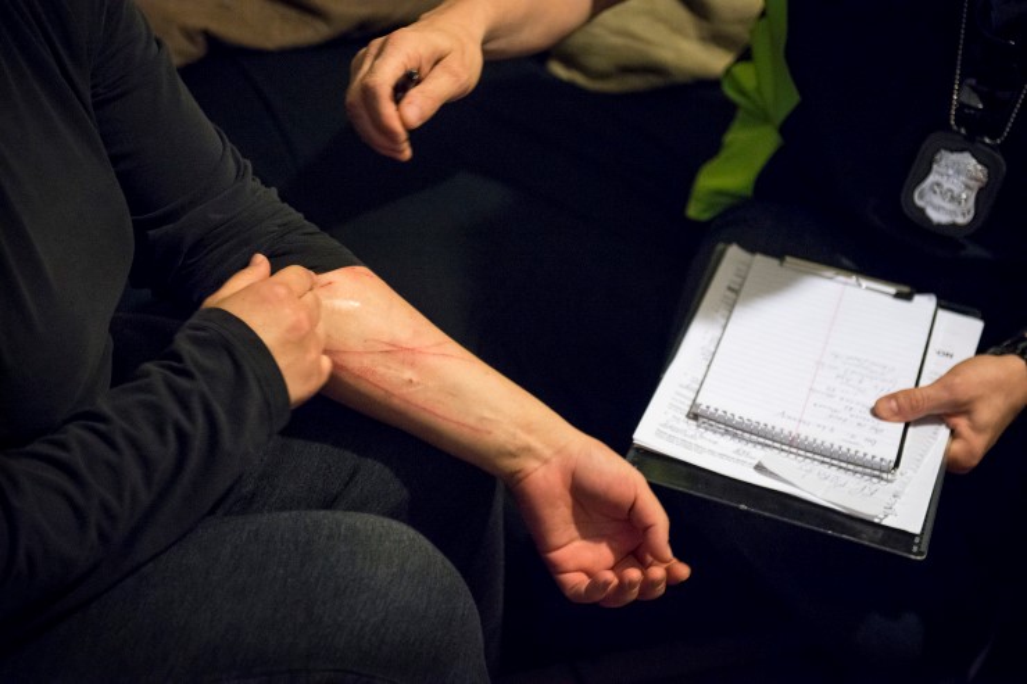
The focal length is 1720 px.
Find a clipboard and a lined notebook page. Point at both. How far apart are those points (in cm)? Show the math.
Clipboard: pixel (783, 500), depth ≈ 123.0 cm
Lined notebook page: pixel (815, 364), depth ≈ 130.8 cm
Difference across the image ≈ 10.3 cm
Depth difference = 130.8 - 123.0 = 7.8 cm
Straight-line distance = sqrt(difference across the image^2 + depth difference^2) = sqrt(10.3^2 + 7.8^2) = 12.9 cm
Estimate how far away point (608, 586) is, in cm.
122.8
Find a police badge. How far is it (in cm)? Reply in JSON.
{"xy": [952, 183], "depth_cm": 134.4}
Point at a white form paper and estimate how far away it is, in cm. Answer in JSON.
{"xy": [776, 462], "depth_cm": 124.5}
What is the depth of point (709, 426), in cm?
126.9
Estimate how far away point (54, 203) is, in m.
1.125
